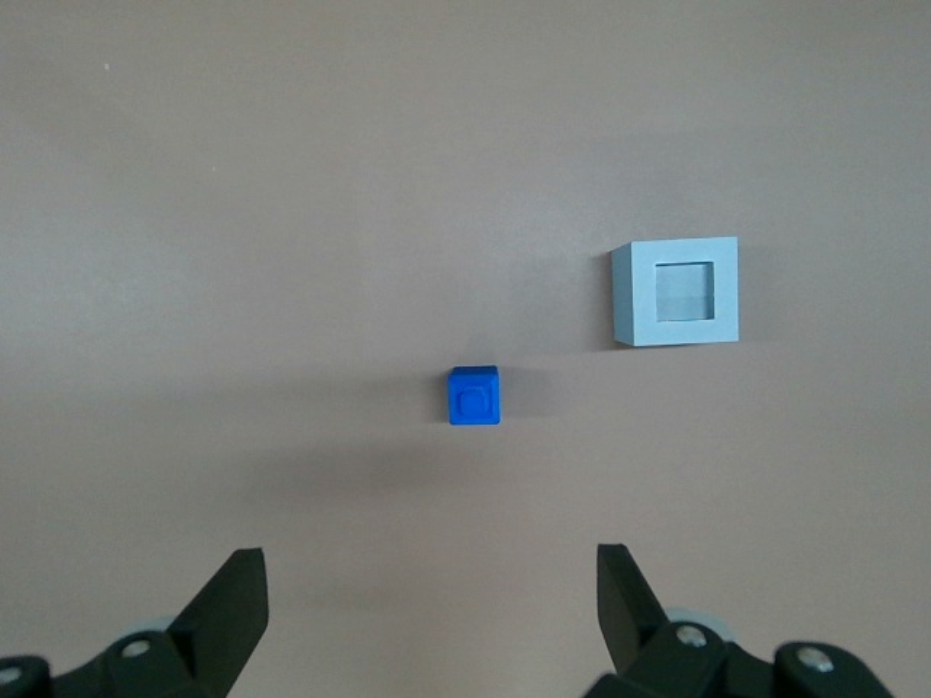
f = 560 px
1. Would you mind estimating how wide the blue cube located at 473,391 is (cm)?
4.7
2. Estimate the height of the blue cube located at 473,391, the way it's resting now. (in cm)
6.1
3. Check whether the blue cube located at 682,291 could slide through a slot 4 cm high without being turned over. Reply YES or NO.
NO
